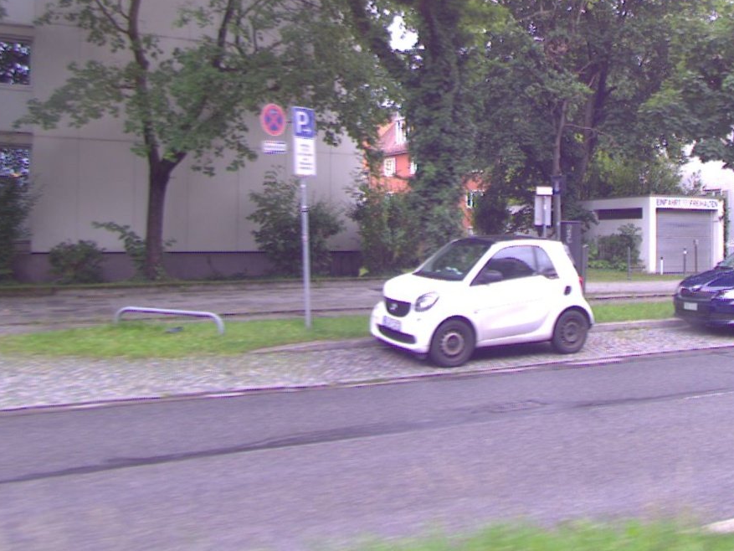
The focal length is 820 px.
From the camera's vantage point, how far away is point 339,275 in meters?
20.1

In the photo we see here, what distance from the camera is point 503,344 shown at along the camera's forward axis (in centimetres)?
1118

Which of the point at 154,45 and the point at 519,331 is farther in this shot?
the point at 154,45

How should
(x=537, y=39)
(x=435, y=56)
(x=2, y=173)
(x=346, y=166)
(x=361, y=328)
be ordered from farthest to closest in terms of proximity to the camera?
(x=537, y=39)
(x=346, y=166)
(x=2, y=173)
(x=435, y=56)
(x=361, y=328)

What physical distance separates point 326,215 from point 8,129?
8.13 metres

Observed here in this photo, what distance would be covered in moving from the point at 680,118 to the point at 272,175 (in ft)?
36.3

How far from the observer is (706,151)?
14351mm

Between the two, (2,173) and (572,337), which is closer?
(572,337)

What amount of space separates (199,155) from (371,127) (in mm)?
4914

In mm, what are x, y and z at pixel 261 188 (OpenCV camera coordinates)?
(-2731, -2251, 22891)

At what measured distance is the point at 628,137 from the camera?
86.8ft

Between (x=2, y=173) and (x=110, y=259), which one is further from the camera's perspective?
(x=110, y=259)

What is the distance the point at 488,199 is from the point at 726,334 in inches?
729

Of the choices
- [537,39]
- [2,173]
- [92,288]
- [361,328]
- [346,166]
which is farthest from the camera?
[537,39]

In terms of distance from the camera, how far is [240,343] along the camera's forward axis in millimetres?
11256

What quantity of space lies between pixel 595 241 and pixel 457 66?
17276mm

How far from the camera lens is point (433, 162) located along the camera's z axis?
13.1m

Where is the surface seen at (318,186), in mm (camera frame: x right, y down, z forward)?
(-1283, -2407, 23489)

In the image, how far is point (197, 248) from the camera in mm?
22555

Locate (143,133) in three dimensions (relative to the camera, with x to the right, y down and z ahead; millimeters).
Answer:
(-5070, -3187, 20137)

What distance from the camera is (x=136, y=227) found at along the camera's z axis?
21.9m

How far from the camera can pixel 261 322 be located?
12.5 metres

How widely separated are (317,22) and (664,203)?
16.0 m
